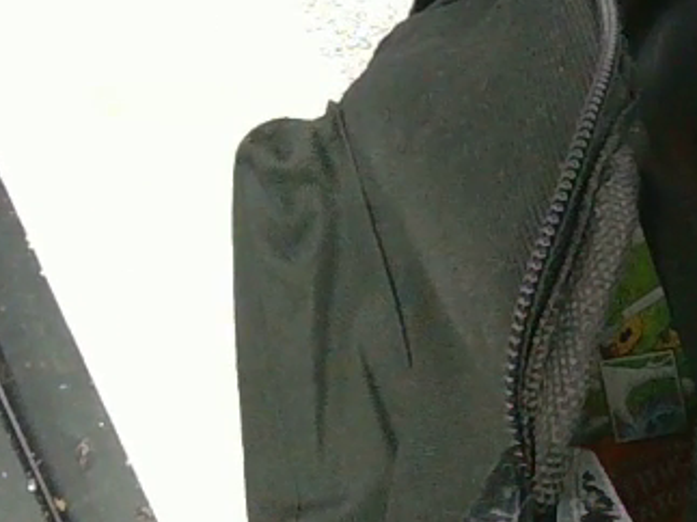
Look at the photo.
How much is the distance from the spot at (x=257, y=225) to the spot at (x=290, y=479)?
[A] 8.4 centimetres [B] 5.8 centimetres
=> [A]
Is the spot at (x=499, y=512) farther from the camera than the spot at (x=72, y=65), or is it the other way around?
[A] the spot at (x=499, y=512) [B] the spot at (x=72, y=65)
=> [B]
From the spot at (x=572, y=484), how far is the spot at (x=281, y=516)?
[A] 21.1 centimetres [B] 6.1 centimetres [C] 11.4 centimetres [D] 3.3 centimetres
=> [A]
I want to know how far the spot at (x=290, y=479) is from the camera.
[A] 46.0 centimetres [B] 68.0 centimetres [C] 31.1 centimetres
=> [C]
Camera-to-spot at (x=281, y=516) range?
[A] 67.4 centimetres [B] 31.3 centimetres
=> [B]
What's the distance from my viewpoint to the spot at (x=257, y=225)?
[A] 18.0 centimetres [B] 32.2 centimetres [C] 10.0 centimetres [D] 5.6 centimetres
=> [B]
